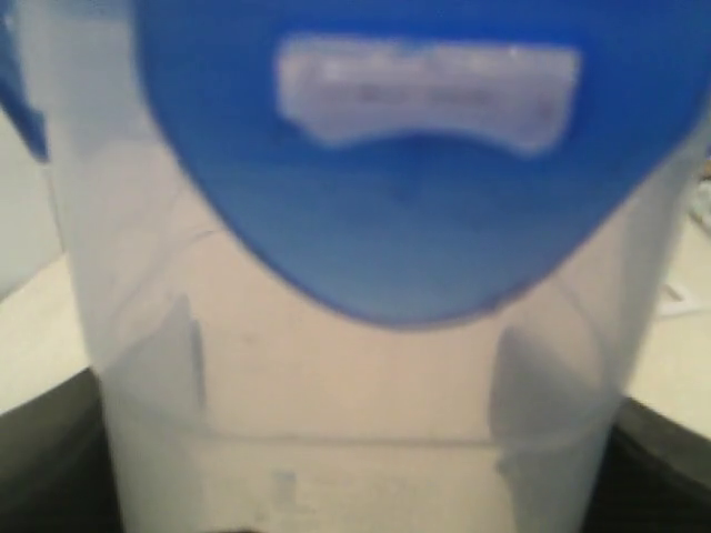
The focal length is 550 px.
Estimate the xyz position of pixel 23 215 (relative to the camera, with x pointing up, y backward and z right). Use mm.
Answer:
(26, -560, -334)

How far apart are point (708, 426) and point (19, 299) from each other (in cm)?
59.1

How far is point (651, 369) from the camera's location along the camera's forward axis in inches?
16.77

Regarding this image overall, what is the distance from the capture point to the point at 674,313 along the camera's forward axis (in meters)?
0.49

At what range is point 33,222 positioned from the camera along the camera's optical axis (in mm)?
572

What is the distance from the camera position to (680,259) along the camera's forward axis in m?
0.57

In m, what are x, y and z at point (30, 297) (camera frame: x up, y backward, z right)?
(-0.054, -0.538, -0.315)

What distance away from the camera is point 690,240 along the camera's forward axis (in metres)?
0.60

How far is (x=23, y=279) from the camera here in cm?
56.5

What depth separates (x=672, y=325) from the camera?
472 mm

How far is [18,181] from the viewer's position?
549mm

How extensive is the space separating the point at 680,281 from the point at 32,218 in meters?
0.65

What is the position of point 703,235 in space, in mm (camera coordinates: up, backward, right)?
(6, -609, 386)

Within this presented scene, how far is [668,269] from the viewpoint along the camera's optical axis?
0.54 metres
